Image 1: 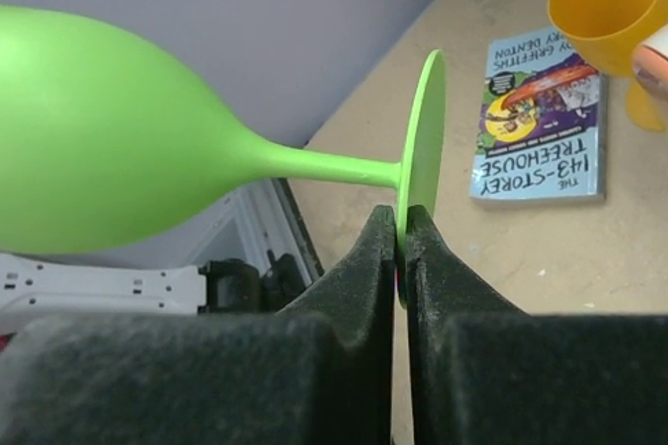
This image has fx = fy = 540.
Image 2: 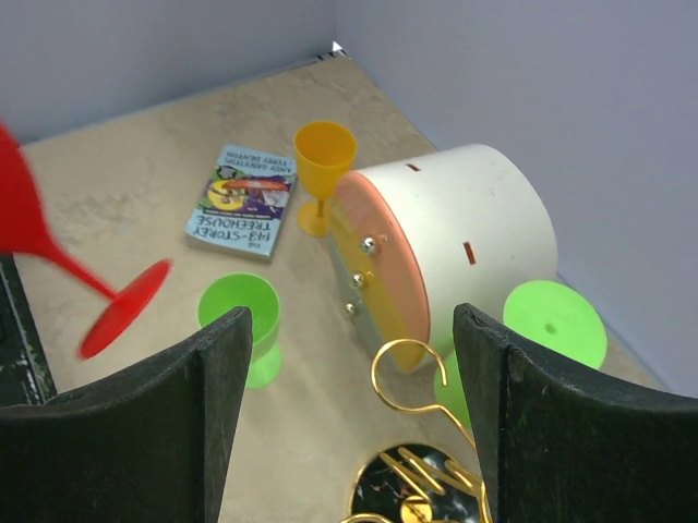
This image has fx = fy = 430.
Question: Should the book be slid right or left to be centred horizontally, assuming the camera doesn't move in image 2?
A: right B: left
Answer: A

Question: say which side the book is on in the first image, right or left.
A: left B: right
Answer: B

